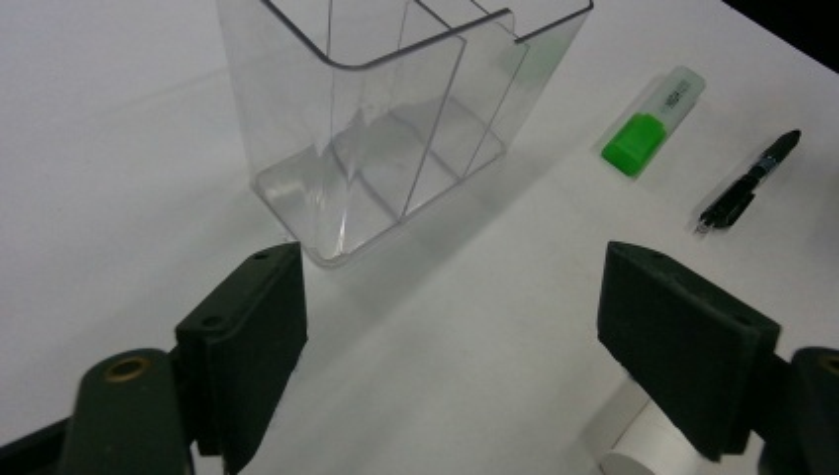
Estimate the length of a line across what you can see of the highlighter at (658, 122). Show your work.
Physical size ≈ 2.3 cm
Opposite edges: (641, 107), (669, 132)
Size in the image = √((669 − 641)² + (132 − 107)²) = 38 px
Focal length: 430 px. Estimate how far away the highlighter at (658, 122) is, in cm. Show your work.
Depth = focal length × physical size ÷ size in the image = 430 × 2.3 ÷ 38 = 26.0 cm
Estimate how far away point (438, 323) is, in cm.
18.0
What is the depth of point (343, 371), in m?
0.16
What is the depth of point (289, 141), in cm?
13.7
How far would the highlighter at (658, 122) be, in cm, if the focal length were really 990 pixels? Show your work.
Depth = focal length × physical size ÷ size in the image = 990 × 2.3 ÷ 38 = 59.9 cm
